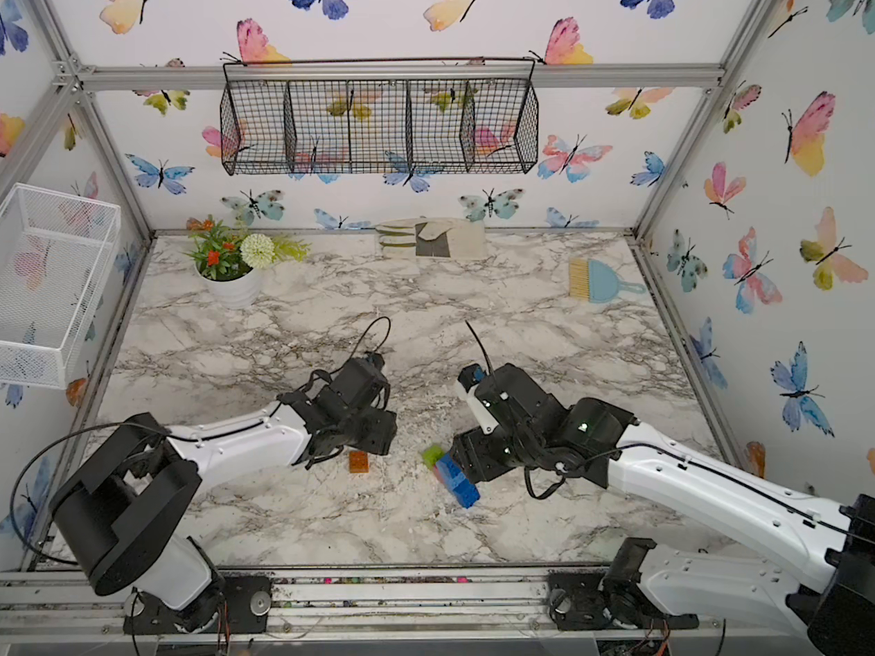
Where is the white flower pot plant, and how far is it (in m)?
(228, 260), 0.987 m
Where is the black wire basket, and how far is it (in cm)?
(293, 115), 99.4 cm
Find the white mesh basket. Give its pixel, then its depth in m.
(34, 276), 0.894 m
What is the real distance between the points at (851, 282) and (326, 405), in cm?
74.3
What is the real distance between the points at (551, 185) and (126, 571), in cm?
106.3
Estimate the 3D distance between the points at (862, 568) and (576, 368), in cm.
61.2
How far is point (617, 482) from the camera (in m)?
0.53
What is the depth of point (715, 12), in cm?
88.3
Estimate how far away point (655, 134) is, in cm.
106.1
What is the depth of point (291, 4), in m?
0.88
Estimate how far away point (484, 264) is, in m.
1.18
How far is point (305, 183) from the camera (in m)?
1.17
